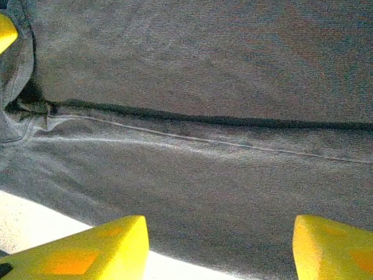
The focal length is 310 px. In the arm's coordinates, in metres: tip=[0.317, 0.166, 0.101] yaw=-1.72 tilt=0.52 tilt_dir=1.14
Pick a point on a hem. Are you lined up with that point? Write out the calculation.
Hem: pixel (222, 135)
Spot straight below the gripper: (299, 132)
Error right in the image ≈ -0.047 m
Error up in the image ≈ -0.011 m
Image right, in the arm's axes = (cos(yaw), sin(yaw)) = (cos(-1.72), sin(-1.72)) = (-0.149, -0.989)
Image up, in the arm's axes = (-sin(yaw), cos(yaw)) = (0.989, -0.149)
Move = error right × image right + error up × image up = -0.047 × (-0.149, -0.989) + (-0.011) × (0.989, -0.149) = (-0.004, 0.048) m
Target = tip + move = (0.317, 0.166) + (-0.004, 0.048) = (0.313, 0.214) m
Distance to move = √((-0.004)² + 0.048²) = 0.048 m
Lined up (within 0.02 m)? 0.048 ≥ 0.02, so no
